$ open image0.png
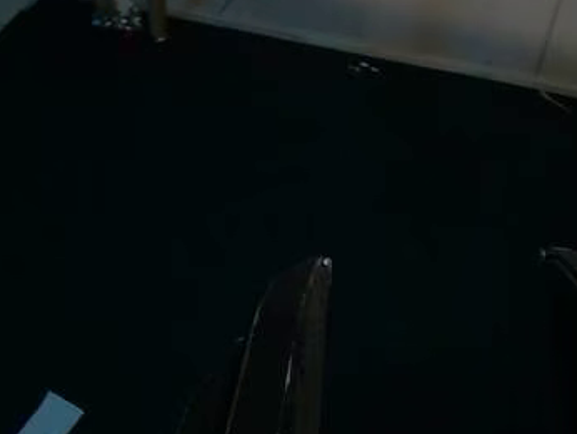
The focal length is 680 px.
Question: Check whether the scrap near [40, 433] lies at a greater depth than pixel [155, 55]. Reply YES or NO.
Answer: NO.

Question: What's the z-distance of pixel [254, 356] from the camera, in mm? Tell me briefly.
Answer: Approximately 84 mm.

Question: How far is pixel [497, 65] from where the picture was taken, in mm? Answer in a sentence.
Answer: I'd estimate 1054 mm.

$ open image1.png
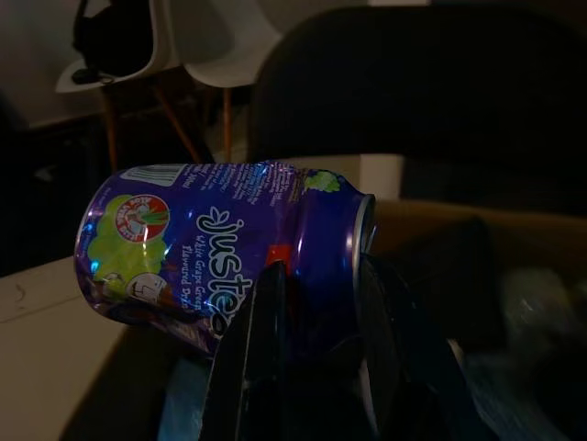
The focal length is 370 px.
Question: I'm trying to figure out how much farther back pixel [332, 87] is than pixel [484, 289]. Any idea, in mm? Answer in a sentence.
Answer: Pixel [332, 87] sits 159 mm further back.

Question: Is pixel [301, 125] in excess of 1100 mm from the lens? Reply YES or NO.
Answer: NO.

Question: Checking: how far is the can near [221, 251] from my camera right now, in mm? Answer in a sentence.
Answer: It's 116 mm away.

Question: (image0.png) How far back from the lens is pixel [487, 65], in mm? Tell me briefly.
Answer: Roughly 1057 mm from the viewpoint.

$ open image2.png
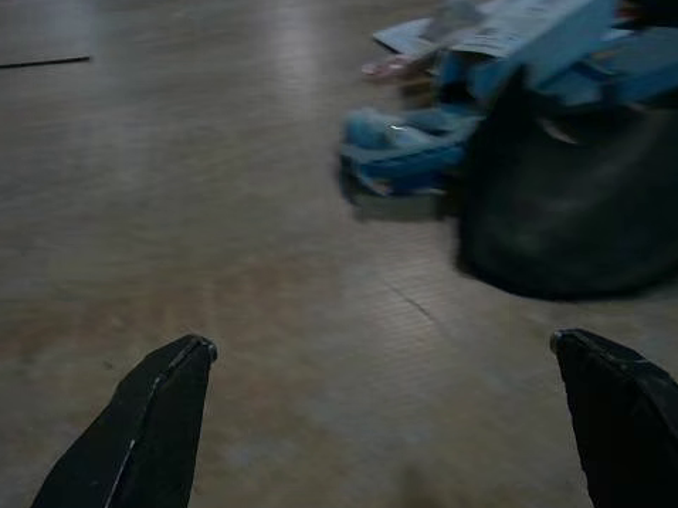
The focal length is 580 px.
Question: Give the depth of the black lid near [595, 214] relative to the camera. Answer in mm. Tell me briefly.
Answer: Looks like 210 mm.

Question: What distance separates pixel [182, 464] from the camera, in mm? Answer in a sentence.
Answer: I'd estimate 87 mm.

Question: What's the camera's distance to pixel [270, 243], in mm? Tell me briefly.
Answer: Maybe 218 mm.

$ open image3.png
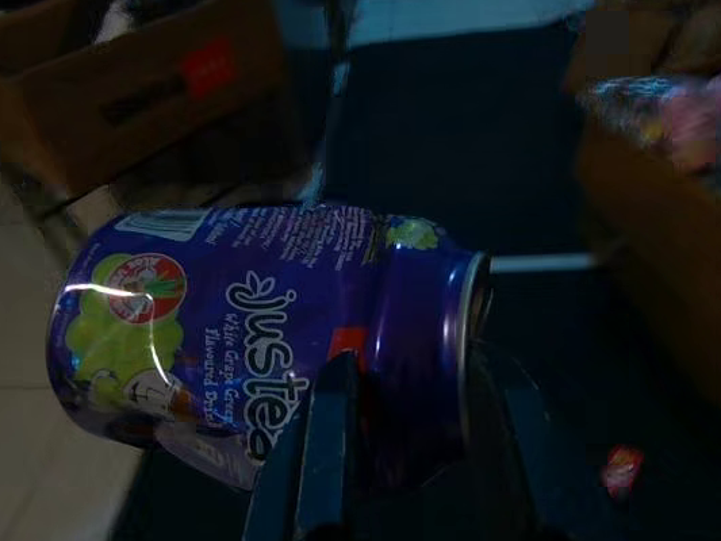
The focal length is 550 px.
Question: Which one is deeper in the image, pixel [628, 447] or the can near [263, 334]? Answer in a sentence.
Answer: Pixel [628, 447] is the farther one.

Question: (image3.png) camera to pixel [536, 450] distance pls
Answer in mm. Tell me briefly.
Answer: Roughly 72 mm from the viewpoint.

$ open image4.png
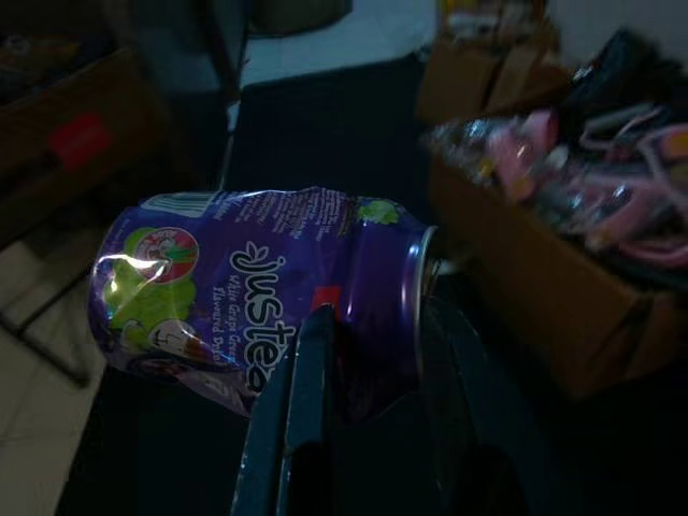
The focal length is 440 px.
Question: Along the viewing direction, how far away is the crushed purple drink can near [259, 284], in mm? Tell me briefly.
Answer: About 113 mm from the camera.

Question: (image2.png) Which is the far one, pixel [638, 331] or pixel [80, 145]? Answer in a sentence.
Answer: Pixel [80, 145] is deeper.

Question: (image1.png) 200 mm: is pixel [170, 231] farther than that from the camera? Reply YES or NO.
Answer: NO.

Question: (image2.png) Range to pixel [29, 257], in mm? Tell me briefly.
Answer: About 222 mm from the camera.

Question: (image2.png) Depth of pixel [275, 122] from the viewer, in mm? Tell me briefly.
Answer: About 293 mm.

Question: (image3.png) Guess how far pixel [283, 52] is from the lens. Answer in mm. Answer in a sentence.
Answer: I'd say 1020 mm.

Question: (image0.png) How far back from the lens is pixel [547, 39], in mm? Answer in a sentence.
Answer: It's 1072 mm away.

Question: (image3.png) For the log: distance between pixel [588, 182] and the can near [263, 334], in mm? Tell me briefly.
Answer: About 986 mm apart.

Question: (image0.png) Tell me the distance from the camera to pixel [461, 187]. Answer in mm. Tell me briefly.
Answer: Looks like 927 mm.

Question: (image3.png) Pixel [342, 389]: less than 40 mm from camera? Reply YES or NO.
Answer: NO.

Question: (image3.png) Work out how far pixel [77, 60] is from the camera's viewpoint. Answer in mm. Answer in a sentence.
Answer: The camera is 781 mm from pixel [77, 60].

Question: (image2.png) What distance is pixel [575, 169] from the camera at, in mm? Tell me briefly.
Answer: Estimated at 230 mm.

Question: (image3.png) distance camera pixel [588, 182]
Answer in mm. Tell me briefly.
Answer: 983 mm or so.

